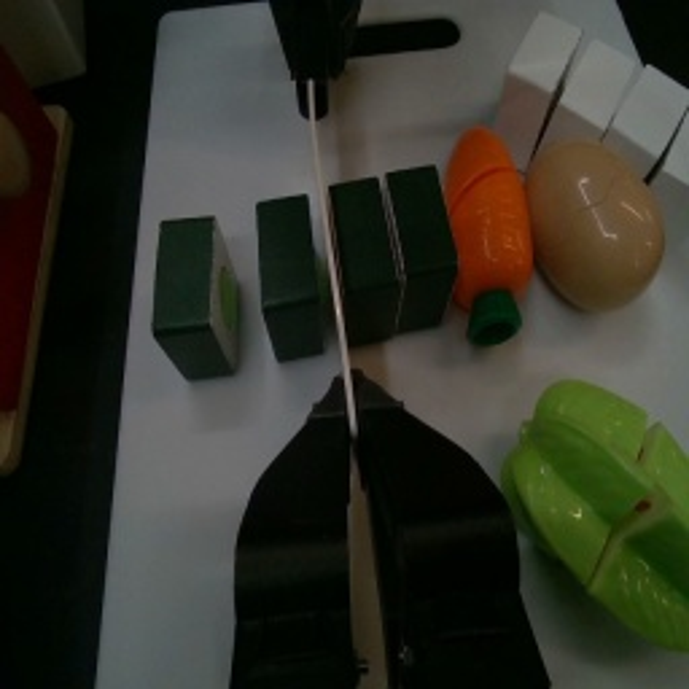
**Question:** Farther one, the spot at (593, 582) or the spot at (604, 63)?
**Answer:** the spot at (604, 63)

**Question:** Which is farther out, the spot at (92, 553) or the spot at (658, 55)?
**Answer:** the spot at (658, 55)

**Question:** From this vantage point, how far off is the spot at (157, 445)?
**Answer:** 7.0 inches

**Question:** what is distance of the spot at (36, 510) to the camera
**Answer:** 6.8 inches

